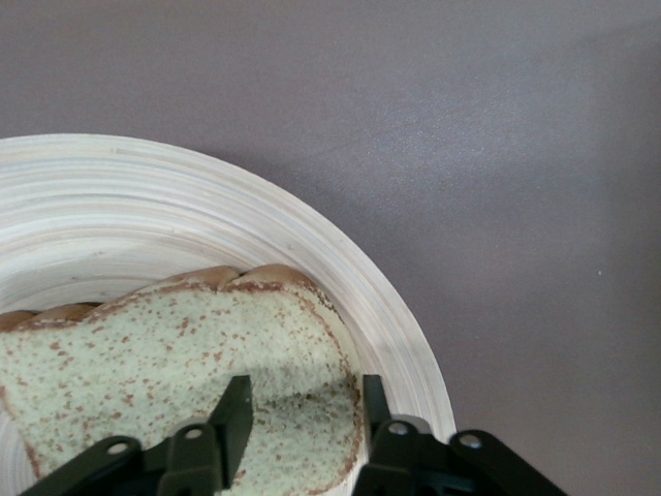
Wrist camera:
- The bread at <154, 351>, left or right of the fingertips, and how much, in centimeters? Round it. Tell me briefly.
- The off-center distance of the bread at <154, 351> from the gripper centerline is 6 cm left.
